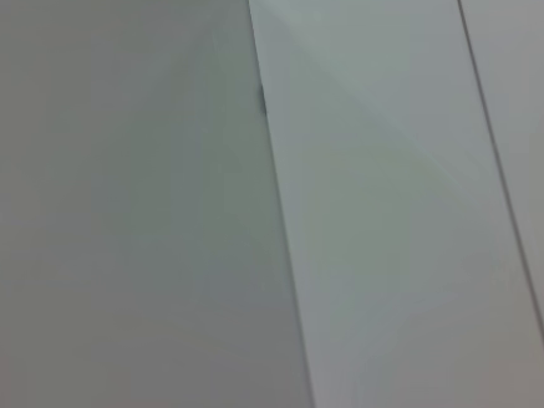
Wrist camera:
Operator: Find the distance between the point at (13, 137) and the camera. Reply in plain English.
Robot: From the viewpoint of this photo, the point at (13, 137) is 33.4 in away.
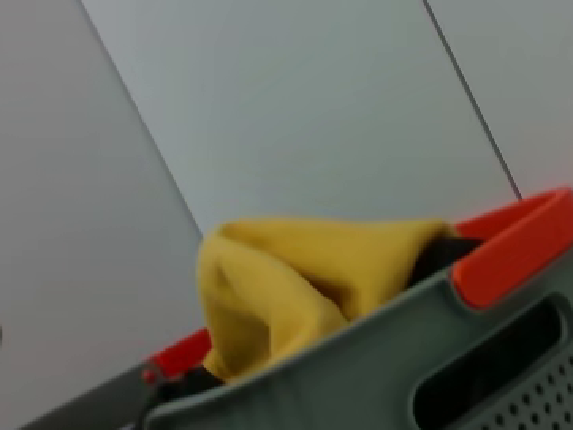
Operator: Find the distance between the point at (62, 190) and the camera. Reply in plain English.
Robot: From the viewpoint of this photo, the point at (62, 190) is 33.2 in away.
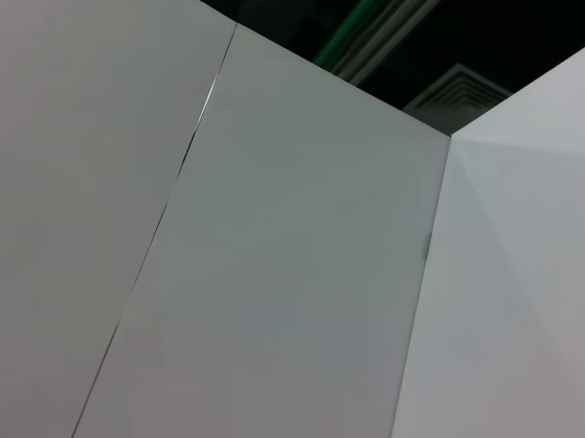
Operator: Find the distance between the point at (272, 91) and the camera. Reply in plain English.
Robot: From the viewpoint of this photo, the point at (272, 91) is 34.6 in away.
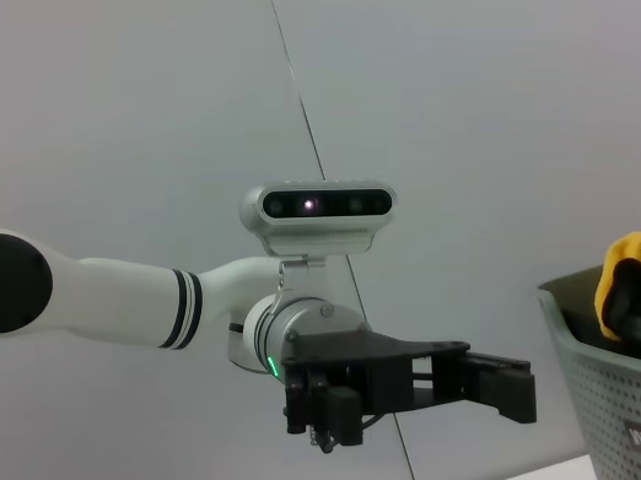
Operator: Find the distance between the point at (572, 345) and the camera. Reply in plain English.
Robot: From the viewpoint of this photo, the point at (572, 345) is 20.8 in away.
